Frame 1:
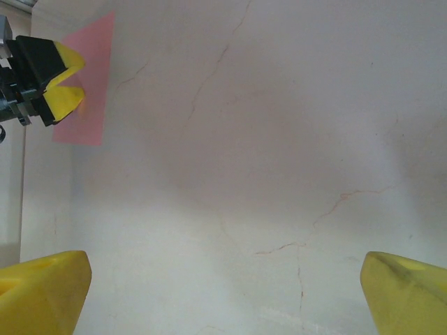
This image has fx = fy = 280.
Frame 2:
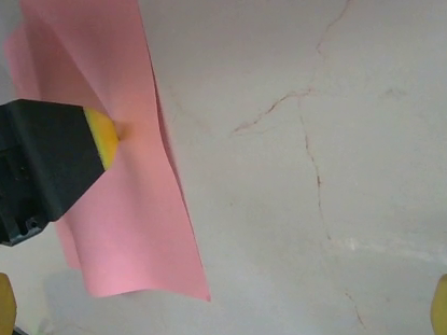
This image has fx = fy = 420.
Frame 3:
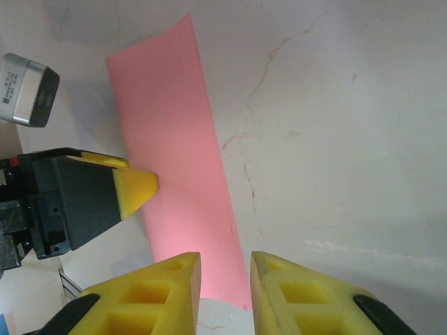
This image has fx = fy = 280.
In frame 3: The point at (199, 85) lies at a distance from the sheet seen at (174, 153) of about 59 mm.
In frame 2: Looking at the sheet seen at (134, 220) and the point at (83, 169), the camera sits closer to the point at (83, 169).
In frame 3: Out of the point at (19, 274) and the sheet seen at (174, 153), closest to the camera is the sheet seen at (174, 153).
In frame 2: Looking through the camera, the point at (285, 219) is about 182 mm away.
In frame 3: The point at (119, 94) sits 256 mm from the camera.
